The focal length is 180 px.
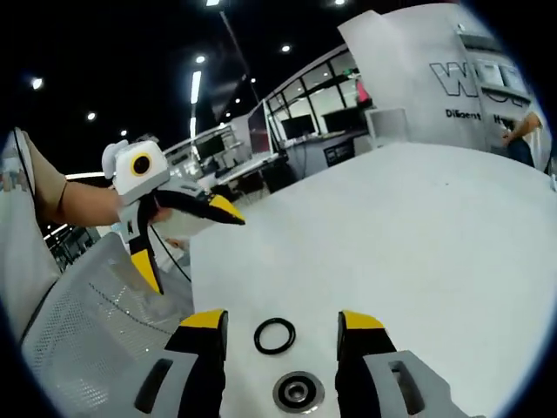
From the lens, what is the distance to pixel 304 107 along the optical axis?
11.315ft

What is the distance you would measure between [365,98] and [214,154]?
9.023 feet

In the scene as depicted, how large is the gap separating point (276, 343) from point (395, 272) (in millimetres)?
166

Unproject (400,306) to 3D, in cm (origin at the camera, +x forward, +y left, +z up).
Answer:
(15.2, -12.9, -9.1)

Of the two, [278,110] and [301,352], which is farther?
[278,110]

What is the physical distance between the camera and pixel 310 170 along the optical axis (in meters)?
2.173

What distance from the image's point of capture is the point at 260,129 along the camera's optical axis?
0.717 meters

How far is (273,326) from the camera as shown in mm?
189

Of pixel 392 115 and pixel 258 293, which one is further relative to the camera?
pixel 392 115

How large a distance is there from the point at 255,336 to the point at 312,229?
226 millimetres

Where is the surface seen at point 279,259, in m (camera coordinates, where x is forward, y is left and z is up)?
(0.299, 0.002, -0.064)

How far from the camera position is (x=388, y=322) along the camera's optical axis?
14.3cm

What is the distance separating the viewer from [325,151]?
1854 millimetres

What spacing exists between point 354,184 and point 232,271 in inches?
15.51

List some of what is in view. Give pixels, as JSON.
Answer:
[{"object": "mesh chair", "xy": [97, 331]}]

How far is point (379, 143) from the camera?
58.37 inches

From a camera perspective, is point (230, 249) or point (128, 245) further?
point (230, 249)

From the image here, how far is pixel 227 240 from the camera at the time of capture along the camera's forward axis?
0.429 metres
